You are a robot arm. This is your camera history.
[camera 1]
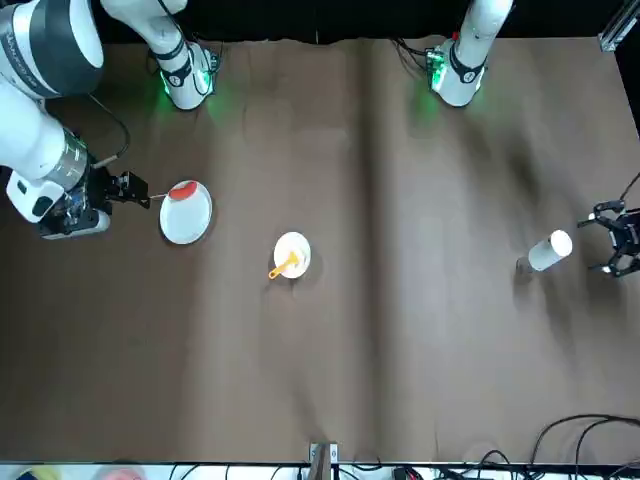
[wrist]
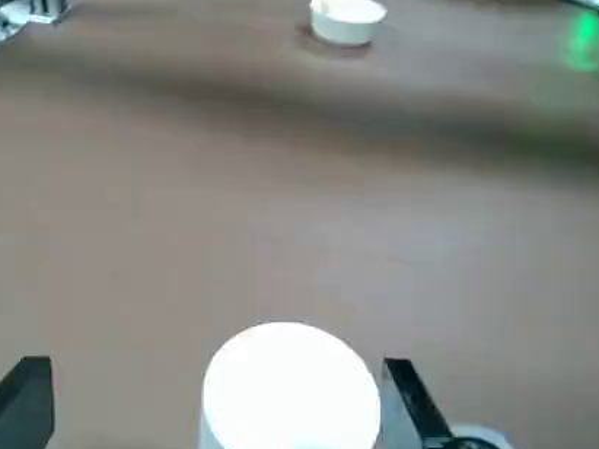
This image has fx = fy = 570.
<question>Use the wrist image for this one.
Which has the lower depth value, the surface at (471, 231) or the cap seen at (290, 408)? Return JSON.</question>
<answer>{"value": "cap seen at (290, 408)"}</answer>
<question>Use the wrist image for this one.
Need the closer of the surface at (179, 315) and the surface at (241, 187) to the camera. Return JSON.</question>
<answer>{"value": "surface at (179, 315)"}</answer>
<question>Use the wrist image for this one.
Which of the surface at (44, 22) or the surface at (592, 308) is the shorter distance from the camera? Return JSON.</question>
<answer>{"value": "surface at (592, 308)"}</answer>
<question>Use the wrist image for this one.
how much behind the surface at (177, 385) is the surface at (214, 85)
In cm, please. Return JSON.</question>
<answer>{"value_cm": 33.2}</answer>
